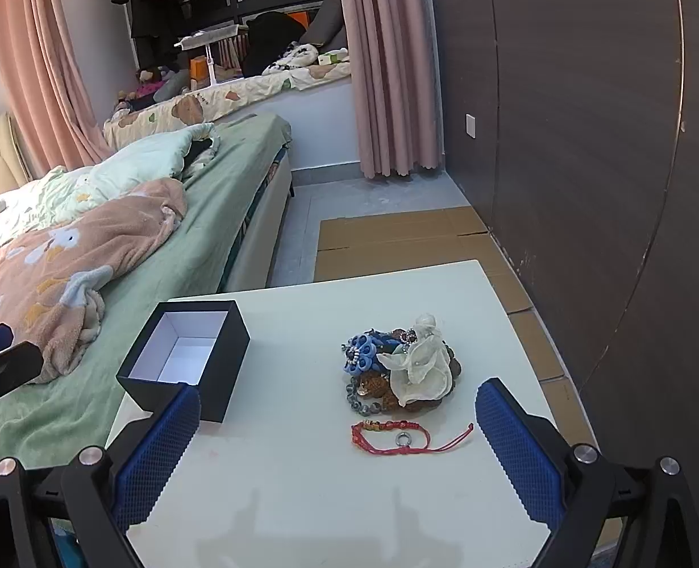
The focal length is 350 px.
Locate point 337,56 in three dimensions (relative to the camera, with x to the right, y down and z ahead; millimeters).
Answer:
(-47, -1110, 1450)

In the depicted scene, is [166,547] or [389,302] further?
[389,302]

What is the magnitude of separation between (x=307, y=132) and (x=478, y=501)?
1.788m

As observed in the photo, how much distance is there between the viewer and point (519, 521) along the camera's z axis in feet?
0.638

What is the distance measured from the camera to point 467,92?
3.954ft

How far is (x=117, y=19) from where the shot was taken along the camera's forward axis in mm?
1559

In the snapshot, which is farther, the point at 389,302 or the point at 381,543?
the point at 389,302

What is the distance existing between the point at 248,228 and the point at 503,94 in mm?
904

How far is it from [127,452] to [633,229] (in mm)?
723

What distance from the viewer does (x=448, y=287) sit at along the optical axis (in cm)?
40.9

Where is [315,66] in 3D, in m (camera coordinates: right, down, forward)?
(-0.164, -1.096, 1.512)

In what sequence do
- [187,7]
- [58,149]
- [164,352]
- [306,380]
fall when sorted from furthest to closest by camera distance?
[187,7] → [58,149] → [164,352] → [306,380]

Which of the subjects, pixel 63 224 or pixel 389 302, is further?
pixel 63 224

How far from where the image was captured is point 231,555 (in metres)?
0.199

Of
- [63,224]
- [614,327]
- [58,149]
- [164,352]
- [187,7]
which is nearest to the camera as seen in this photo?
[164,352]

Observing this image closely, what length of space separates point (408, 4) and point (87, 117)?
185.4 cm

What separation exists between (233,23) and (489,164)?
2200mm

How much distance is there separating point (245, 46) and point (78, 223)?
206.4 cm

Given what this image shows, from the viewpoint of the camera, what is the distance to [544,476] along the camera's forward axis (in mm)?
64

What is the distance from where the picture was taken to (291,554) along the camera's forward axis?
20.2 centimetres

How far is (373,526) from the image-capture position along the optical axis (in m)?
0.216

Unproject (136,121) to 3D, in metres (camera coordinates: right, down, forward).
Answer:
(-1.210, -0.928, 1.568)

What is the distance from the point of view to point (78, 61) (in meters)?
1.279
